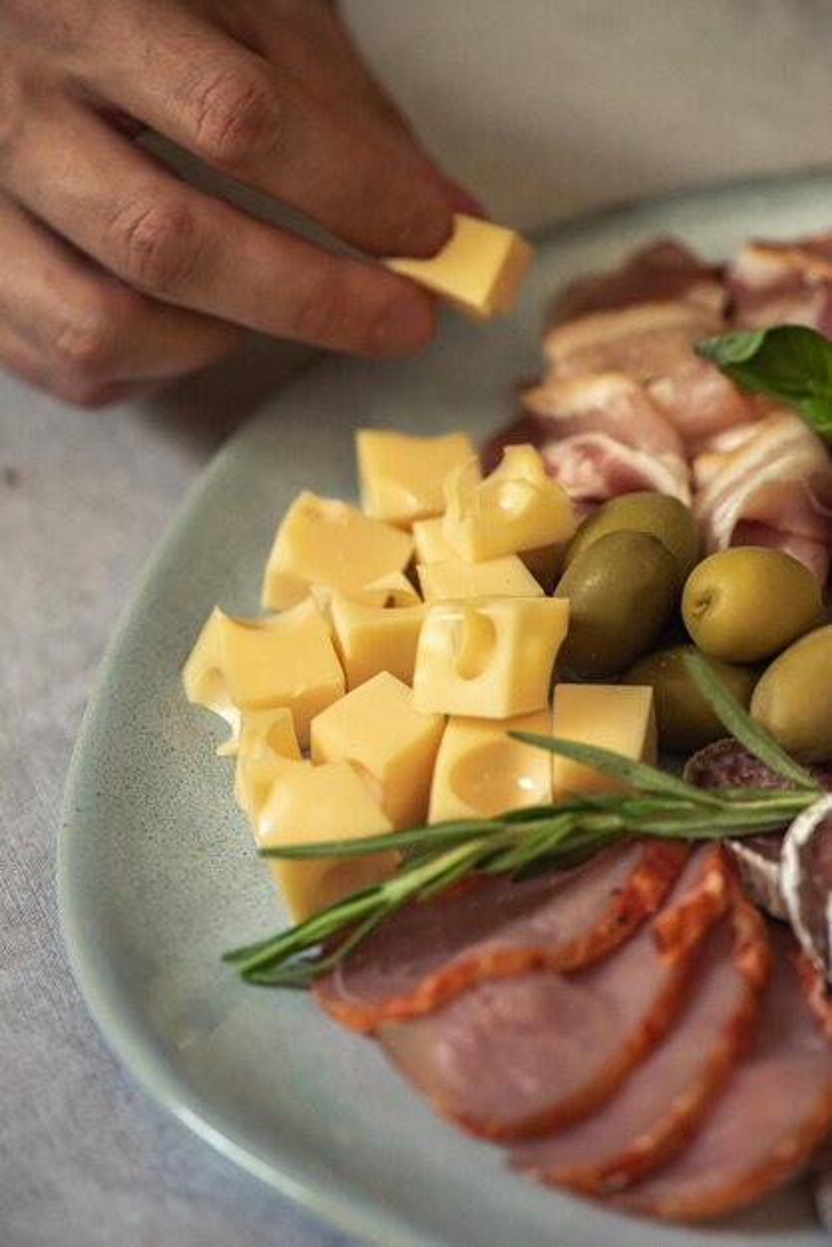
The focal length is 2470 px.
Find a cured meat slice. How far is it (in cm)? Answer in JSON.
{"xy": [498, 933], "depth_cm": 37.6}
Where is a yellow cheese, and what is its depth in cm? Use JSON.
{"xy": [315, 823], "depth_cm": 38.9}
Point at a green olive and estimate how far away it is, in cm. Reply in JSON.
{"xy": [749, 602], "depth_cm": 41.4}
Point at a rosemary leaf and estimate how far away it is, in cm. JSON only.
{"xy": [620, 767], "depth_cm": 38.5}
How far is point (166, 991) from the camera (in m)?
0.386
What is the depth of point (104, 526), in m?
0.512
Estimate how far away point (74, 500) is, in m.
0.518
